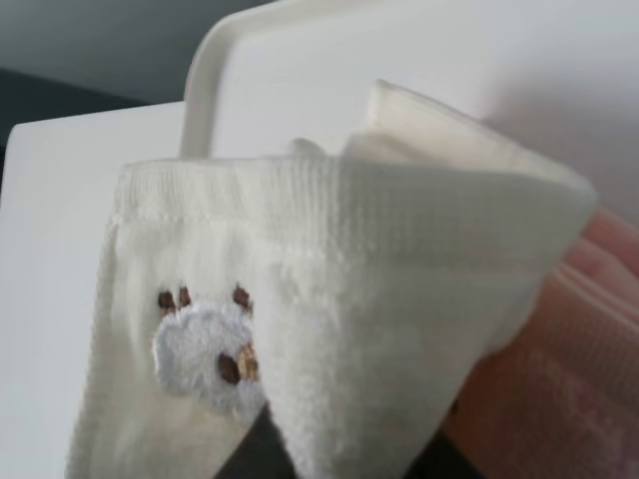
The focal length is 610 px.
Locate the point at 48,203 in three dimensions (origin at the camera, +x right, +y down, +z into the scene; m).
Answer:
(-0.196, -0.027, 0.440)

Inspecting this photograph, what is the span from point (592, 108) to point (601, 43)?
0.060 feet

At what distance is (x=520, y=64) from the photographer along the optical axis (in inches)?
7.19

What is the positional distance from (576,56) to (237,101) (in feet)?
0.531

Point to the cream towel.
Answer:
(329,279)

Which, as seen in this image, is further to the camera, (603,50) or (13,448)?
(13,448)

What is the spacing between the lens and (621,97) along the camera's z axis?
160 mm

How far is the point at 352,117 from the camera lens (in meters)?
0.228

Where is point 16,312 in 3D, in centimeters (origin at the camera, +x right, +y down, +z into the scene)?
(-24.4, 5.7, 49.1)

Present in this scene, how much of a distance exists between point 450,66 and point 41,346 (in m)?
0.376

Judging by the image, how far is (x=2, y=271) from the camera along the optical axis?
1.697ft

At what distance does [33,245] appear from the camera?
46.2cm

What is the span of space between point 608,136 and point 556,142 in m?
0.014

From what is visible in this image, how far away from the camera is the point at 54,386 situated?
0.431 metres

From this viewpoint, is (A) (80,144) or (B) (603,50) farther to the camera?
(A) (80,144)

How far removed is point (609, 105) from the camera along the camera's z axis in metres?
0.162

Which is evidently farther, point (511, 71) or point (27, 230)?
point (27, 230)

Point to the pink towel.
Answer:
[559, 370]

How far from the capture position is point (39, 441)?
0.452 meters
